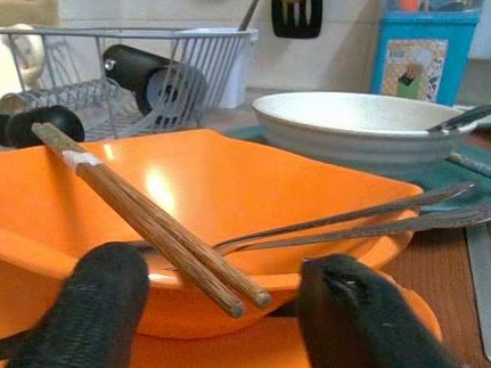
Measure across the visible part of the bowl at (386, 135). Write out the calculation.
Real size ≈ 13.7 cm
Endpoints: (257, 117), (457, 145)
Size in the image = √((457 - 257)² + (145 - 117)²) = 202 px
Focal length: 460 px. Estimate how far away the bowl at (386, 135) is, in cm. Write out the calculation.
Distance from the camera = focal length · real size / size in the image = 460 · 13.7 / 202 = 31.2 cm
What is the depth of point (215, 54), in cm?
56.5
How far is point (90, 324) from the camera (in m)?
0.068
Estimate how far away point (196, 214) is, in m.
0.273
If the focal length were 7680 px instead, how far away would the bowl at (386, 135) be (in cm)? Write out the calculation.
Distance from the camera = focal length · real size / size in the image = 7680 · 13.7 / 202 = 520.9 cm
